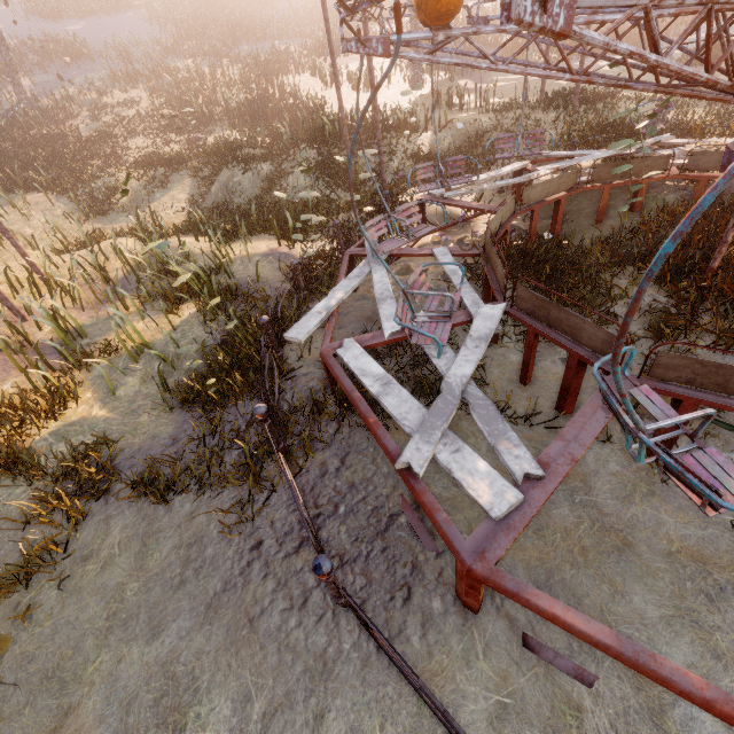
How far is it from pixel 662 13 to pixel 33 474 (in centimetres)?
920

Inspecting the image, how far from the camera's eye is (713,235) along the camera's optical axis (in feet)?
21.2

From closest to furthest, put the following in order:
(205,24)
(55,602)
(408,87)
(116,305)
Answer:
1. (55,602)
2. (116,305)
3. (408,87)
4. (205,24)

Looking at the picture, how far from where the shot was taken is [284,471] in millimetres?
3562

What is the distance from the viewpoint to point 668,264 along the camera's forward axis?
616 centimetres

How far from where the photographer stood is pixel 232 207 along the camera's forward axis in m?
14.5

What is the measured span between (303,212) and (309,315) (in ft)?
27.1

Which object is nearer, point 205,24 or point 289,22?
point 205,24

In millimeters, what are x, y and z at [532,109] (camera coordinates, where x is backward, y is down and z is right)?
(-14242, -9992, 6431)

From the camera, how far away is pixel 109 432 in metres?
5.79

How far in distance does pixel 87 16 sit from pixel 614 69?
2032 inches

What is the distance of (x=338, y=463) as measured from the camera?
468cm

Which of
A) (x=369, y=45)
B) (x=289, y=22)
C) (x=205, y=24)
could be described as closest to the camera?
(x=369, y=45)

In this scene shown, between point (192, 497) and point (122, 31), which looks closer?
point (192, 497)

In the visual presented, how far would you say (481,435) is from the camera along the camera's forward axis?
16.6 ft

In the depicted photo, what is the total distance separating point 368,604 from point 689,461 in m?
2.85

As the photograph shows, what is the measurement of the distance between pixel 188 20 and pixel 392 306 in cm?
4486

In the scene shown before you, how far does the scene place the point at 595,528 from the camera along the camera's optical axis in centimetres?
395

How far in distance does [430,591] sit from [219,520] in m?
2.32

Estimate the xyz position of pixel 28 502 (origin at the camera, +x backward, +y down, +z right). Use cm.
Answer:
(-496, 184, -458)

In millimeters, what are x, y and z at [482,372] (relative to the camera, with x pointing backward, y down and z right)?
(-6004, 84, 1886)

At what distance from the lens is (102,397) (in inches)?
261

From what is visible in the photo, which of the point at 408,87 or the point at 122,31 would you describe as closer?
the point at 408,87
